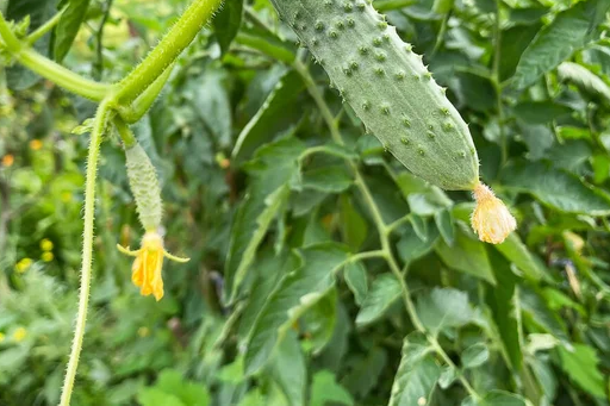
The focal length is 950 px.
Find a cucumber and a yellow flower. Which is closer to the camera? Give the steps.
Cucumber: at (365, 58), depth ≈ 28.3 cm
Yellow flower: at (150, 264), depth ≈ 31.5 cm
Compare the depths: 28.3 < 31.5
Answer: cucumber
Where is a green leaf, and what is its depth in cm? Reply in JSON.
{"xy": [260, 205], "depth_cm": 41.6}
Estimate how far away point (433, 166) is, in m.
0.273
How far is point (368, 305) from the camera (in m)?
0.366
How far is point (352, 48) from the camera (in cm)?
28.4
